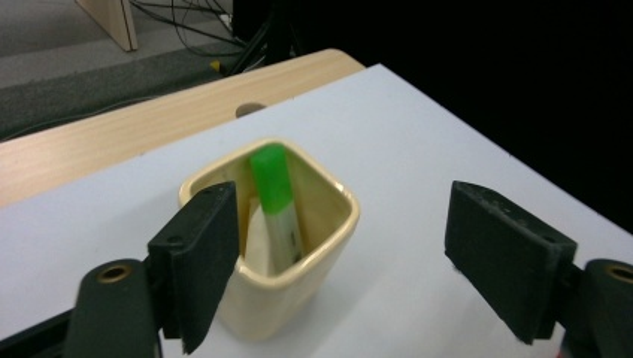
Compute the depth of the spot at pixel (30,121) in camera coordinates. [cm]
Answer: About 117.9 cm from the camera.
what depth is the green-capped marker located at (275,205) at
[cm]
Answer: Looks like 20.7 cm.
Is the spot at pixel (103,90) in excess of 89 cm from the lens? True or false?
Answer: true
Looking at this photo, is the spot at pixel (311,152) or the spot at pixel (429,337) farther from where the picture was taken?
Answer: I think the spot at pixel (311,152).
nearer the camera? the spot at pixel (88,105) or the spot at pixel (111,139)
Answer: It looks like the spot at pixel (111,139) is nearer.
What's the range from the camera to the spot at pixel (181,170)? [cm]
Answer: Estimated at 31.8 cm.
